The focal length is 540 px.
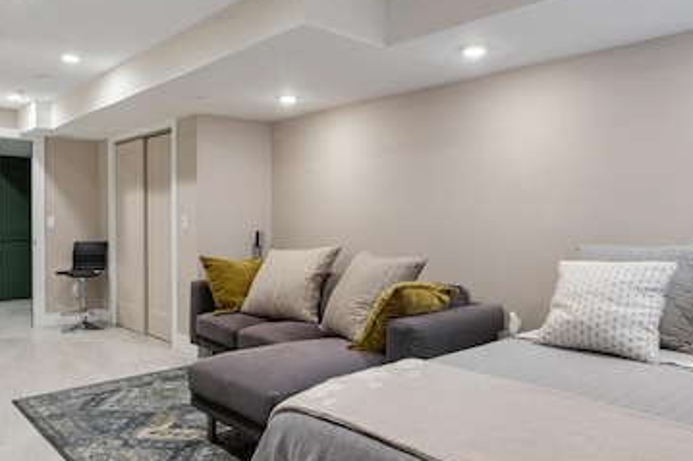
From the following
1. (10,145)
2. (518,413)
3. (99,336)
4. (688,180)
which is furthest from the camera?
(10,145)

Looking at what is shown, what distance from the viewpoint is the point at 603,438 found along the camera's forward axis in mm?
1393

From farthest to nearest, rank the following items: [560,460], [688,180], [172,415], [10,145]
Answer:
[10,145], [172,415], [688,180], [560,460]

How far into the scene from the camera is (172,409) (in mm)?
3454

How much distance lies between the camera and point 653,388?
1.90 m

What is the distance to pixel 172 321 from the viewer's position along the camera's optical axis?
513 centimetres

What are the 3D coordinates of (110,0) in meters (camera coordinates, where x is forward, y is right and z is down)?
(2.95, -1.31, -1.27)

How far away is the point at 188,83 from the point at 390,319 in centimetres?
211

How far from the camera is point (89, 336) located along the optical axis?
562cm

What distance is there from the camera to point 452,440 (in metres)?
1.38

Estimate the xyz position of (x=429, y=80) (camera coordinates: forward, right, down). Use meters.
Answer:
(3.62, 0.55, -1.01)

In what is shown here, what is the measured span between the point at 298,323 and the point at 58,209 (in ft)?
12.9

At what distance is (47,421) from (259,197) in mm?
2553

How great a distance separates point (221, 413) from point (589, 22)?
2614 mm

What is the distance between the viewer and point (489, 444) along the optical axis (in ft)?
4.44

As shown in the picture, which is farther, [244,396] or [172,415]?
[172,415]

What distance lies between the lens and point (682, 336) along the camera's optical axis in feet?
7.82

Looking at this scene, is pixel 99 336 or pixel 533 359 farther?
pixel 99 336

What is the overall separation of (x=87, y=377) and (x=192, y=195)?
1.67 meters

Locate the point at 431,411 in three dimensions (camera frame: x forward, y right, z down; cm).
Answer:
(156, 24, 51)

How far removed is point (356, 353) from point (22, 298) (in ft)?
22.8

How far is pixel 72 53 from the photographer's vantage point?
3.95 m
